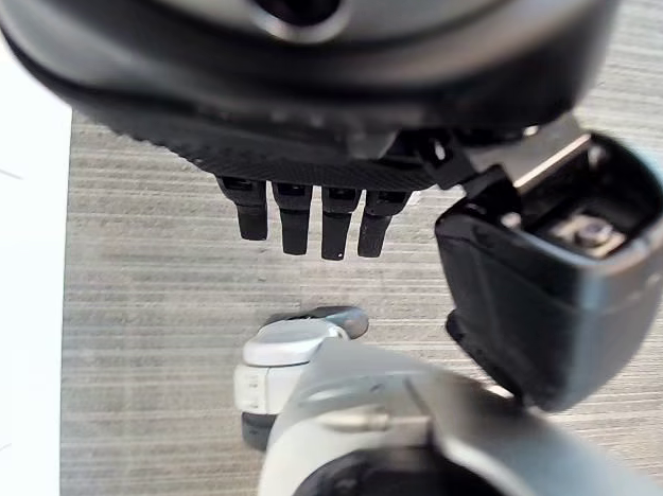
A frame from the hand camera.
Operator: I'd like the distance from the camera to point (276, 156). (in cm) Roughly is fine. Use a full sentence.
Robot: In this image, the depth of point (276, 156) is roughly 7 centimetres.
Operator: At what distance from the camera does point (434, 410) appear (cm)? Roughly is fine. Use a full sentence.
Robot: Looking through the camera, point (434, 410) is about 10 centimetres away.
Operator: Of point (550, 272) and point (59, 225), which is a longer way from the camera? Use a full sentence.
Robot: Of the pair point (550, 272) and point (59, 225), the one farther out is point (59, 225).
